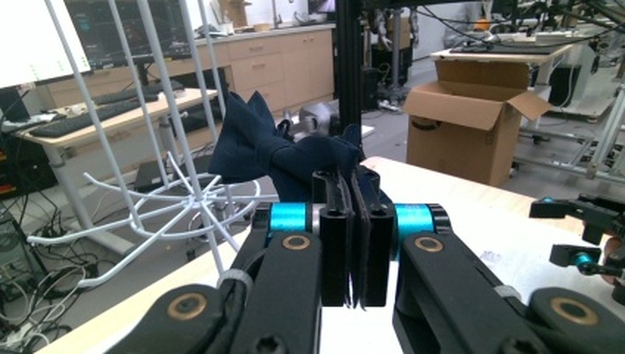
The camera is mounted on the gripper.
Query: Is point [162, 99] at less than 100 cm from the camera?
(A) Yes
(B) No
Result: (B) No
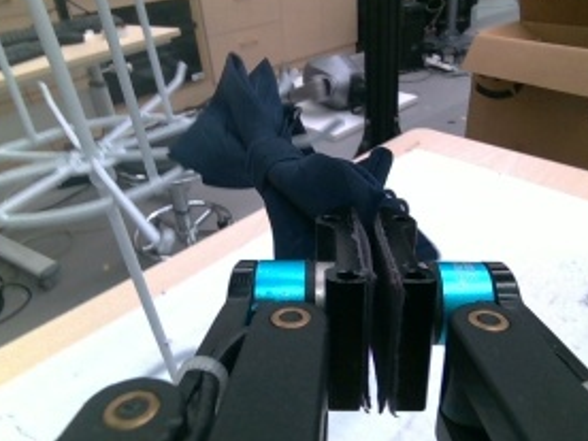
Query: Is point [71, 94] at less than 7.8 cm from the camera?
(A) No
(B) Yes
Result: (A) No
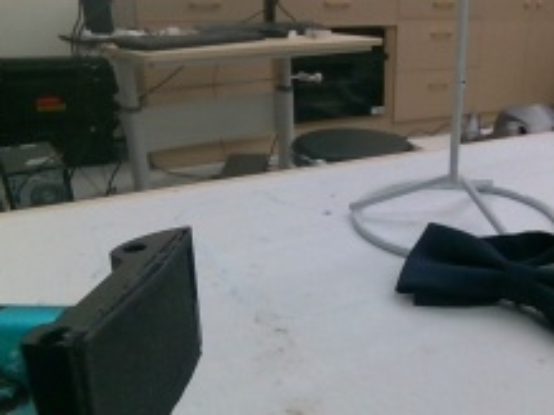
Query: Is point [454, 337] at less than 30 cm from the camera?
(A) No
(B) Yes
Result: (B) Yes
